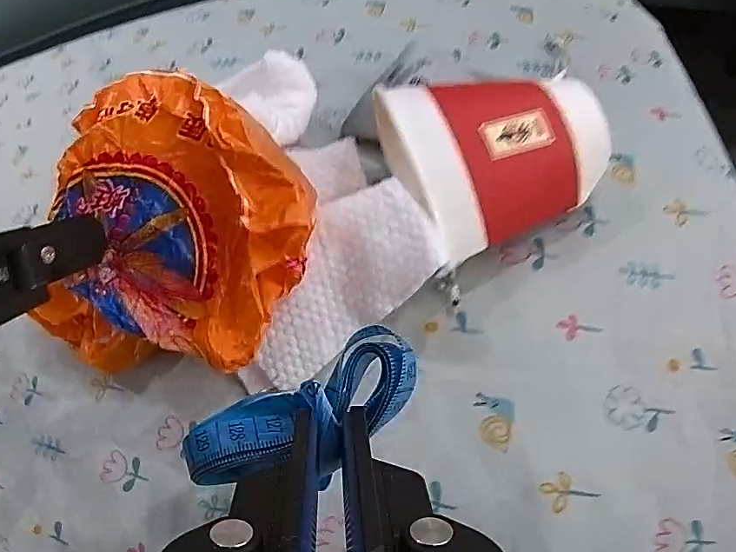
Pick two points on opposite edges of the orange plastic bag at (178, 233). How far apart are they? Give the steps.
Actual span ≈ 9.7 cm
Edge pixels: (157, 348), (206, 84)
Span in pixels = √((206 − 157)² + (348 − 84)²) = 269 px
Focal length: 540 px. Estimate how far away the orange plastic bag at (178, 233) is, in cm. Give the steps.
Distance = focal length × actual span ÷ span in pixels = 540 × 9.7 ÷ 269 = 19.5 cm
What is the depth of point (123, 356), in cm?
22.4
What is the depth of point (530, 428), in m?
0.18
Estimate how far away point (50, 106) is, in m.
0.37
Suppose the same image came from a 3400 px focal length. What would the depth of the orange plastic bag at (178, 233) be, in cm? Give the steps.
Distance = focal length × actual span ÷ span in pixels = 3400 × 9.7 ÷ 269 = 122.6 cm
